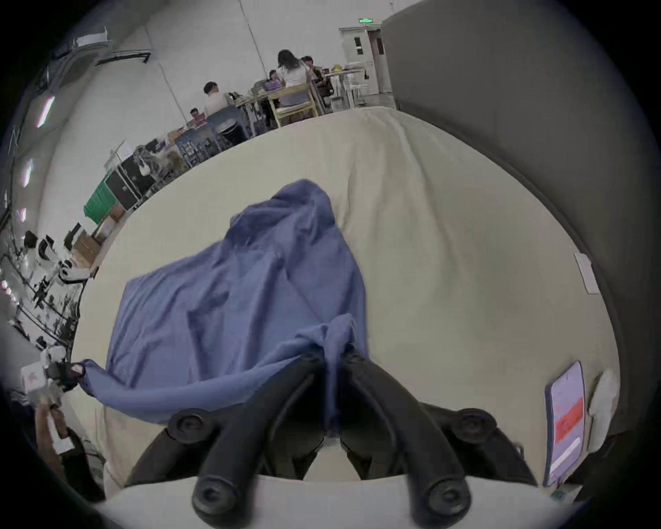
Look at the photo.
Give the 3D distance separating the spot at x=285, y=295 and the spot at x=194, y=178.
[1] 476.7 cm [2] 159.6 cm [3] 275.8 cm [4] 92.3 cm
4
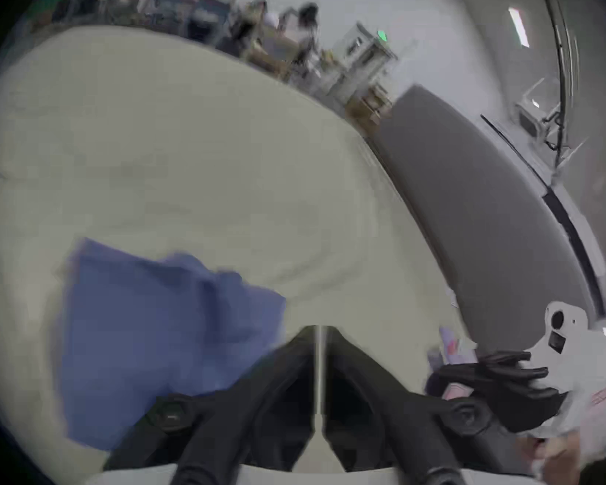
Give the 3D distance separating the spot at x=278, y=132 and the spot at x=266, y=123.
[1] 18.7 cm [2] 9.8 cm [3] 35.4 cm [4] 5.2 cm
4
